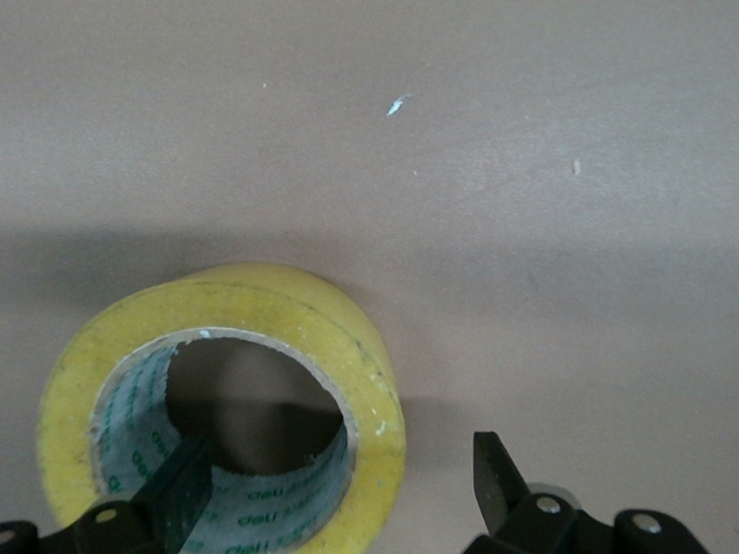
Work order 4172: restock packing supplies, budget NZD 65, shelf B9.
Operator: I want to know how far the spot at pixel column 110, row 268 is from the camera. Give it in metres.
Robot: around 0.163 metres
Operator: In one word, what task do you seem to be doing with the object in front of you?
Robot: Grasping
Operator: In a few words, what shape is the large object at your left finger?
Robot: A thick, hollow ring
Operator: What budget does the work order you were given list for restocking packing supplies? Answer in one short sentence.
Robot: The budget is NZD 65.
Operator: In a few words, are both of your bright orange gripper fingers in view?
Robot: Yes, but they're black
